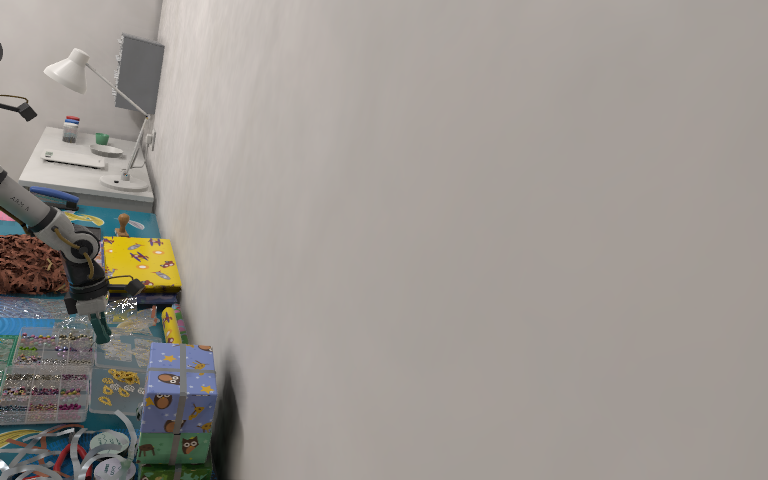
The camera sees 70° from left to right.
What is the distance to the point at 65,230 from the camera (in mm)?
965

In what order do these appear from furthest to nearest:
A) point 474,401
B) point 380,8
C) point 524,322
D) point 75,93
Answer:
point 75,93 > point 380,8 > point 474,401 > point 524,322

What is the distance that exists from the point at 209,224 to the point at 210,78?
0.399 meters

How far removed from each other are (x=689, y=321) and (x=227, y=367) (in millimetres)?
790

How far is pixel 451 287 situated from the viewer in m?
0.389

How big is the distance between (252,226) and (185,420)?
0.981 ft

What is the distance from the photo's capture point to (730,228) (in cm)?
22.6

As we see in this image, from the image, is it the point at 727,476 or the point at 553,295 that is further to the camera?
the point at 553,295

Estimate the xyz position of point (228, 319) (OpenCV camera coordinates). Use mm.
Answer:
(-265, 135, 927)

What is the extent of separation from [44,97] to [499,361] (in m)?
2.962

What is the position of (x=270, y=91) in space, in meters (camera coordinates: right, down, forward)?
(-0.177, -0.231, 0.848)

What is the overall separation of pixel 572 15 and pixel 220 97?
1.004 meters

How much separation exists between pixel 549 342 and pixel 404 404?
0.160 metres

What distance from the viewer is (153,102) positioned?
2406 millimetres

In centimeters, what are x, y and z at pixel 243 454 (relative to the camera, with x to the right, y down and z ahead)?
(-20.0, 30.5, 77.5)

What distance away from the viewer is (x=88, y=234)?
99.2cm

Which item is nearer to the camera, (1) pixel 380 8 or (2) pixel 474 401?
(2) pixel 474 401

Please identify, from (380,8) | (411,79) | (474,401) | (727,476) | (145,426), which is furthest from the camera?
(145,426)

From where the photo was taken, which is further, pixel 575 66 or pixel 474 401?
pixel 474 401

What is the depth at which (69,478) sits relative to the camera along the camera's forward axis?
0.780 m

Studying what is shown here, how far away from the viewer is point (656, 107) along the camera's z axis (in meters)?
0.261

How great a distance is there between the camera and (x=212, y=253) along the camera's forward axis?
1.092m

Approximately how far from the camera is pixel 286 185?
28.84 inches
